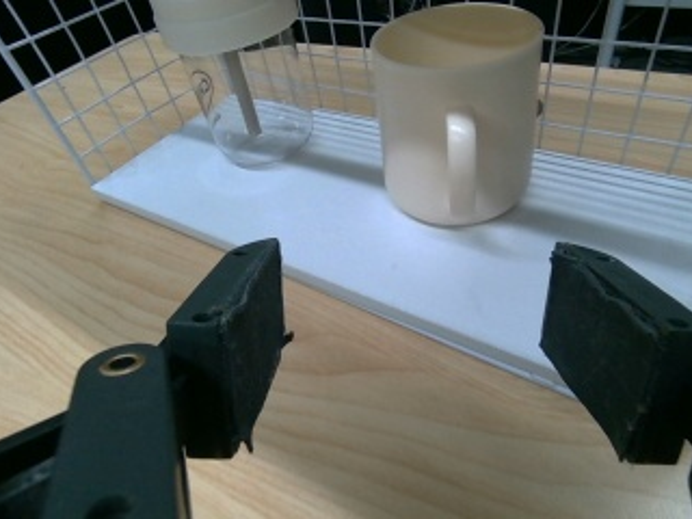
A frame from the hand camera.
From the viewpoint of this photo, the cream mug seen at 457,113 is 19.3 cm away.
From the viewpoint of this photo, the surface at 200,377 is 7.4 cm away.
distance from the cream mug seen at 457,113 to the surface at 396,301 is roughly 9.2 cm
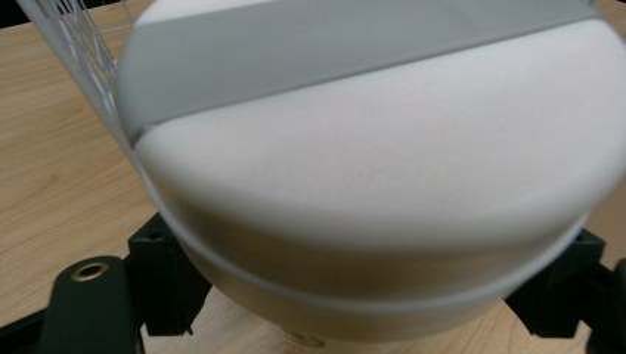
From the viewpoint of this photo, the surface at 77,145 is 21.8 cm away.
From the viewpoint of this photo, the surface at 493,310 is 15.1 cm away.
distance from the surface at 493,310 to the surface at 77,145 is roughly 27.0 cm
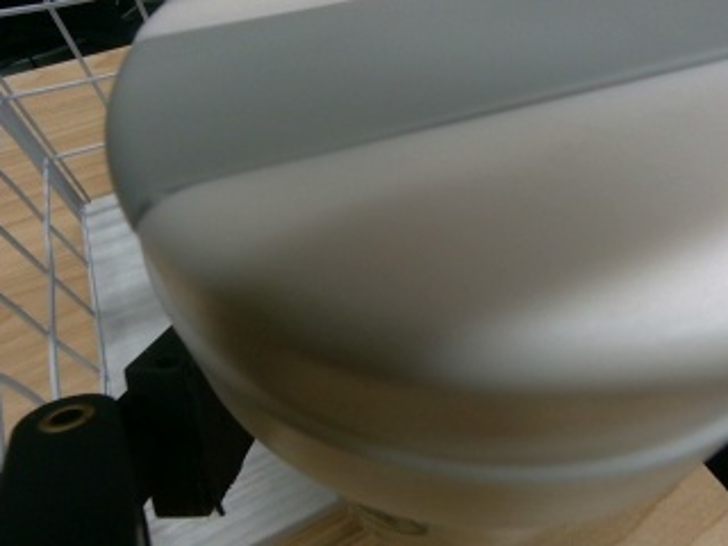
From the viewpoint of this photo, the surface at 53,98 is 28.5 cm away.
From the viewpoint of this photo, the surface at 53,164 is 20.6 cm away.
distance from the surface at 60,117 to the surface at 194,503 is roughly 26.7 cm
